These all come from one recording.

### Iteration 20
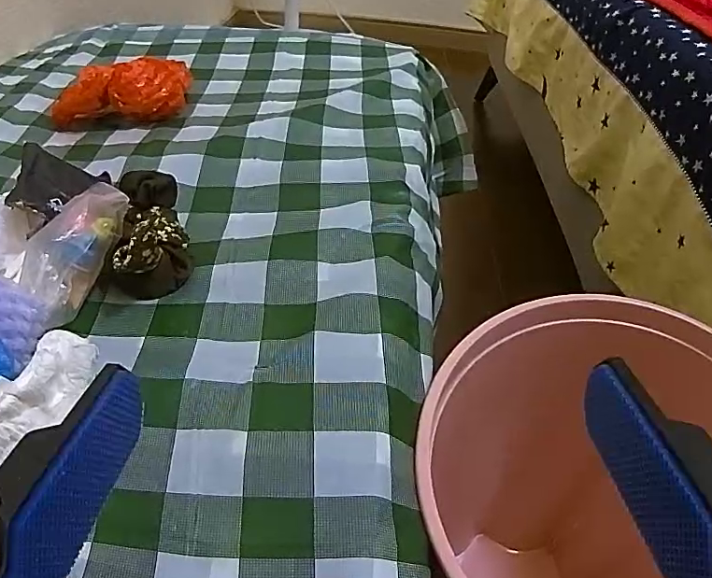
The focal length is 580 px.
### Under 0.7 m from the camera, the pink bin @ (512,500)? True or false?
true

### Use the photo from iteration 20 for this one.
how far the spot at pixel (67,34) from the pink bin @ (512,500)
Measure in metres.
0.724 m


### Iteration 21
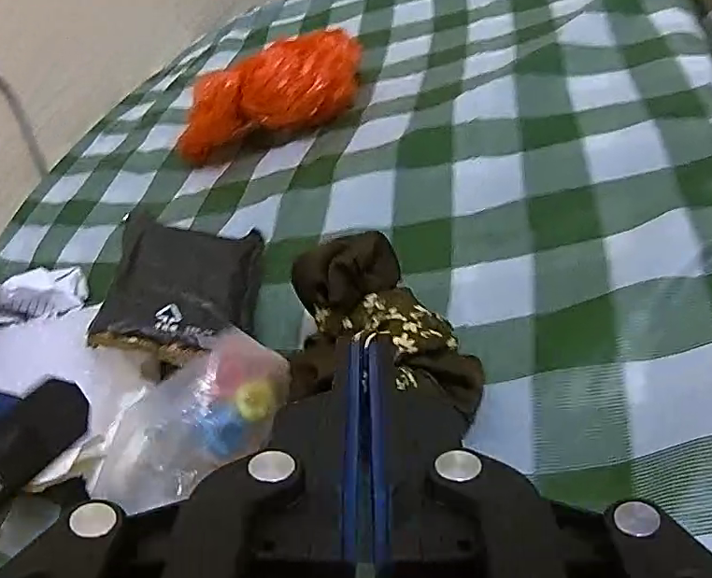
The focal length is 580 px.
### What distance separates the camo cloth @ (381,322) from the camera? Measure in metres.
0.166 m

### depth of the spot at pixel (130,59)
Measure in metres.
0.500 m

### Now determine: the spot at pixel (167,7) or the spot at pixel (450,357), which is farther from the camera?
the spot at pixel (167,7)

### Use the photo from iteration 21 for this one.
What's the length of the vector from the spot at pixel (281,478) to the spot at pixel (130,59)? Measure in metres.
0.533 m

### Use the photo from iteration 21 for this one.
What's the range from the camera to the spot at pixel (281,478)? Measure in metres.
0.078 m


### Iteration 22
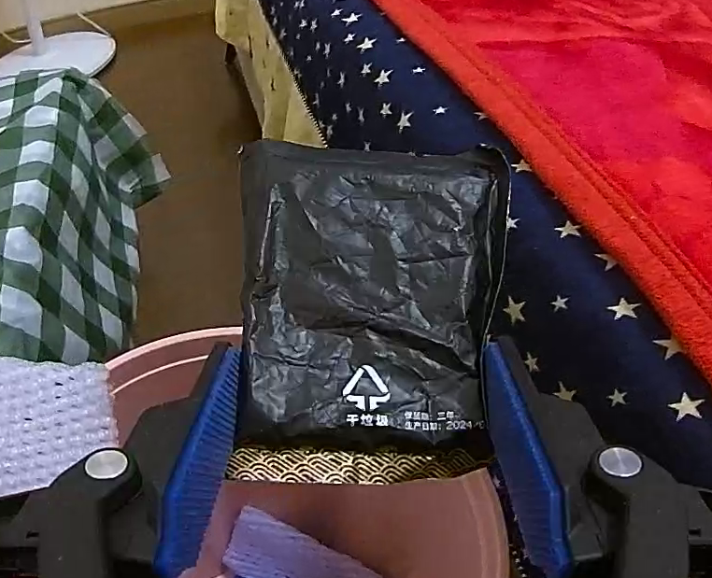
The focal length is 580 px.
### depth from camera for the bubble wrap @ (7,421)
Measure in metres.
0.180 m

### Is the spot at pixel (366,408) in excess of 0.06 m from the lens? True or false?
true


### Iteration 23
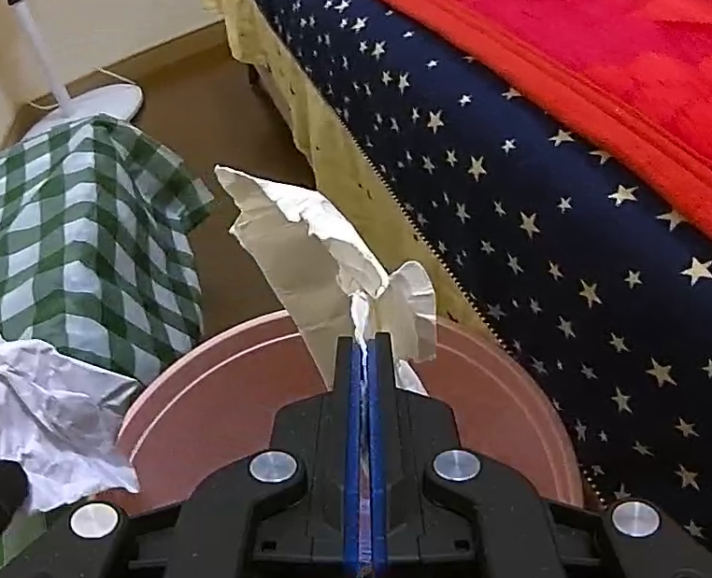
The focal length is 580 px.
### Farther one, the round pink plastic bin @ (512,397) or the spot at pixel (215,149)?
the spot at pixel (215,149)

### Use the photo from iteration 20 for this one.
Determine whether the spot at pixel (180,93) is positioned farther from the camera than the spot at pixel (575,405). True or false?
true

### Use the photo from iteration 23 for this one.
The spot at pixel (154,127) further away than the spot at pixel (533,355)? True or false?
true

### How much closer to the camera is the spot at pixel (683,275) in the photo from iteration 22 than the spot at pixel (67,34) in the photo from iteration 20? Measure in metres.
0.450 m

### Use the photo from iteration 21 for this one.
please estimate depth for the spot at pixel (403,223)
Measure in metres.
0.238 m

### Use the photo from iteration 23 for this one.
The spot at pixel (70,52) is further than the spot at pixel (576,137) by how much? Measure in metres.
1.178 m

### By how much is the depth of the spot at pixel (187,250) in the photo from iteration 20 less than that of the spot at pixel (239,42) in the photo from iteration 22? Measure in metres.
0.452 m

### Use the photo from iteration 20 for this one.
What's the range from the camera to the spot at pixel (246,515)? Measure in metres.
0.205 m

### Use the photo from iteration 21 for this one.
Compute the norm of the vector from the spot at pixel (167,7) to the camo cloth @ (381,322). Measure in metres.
0.532 m

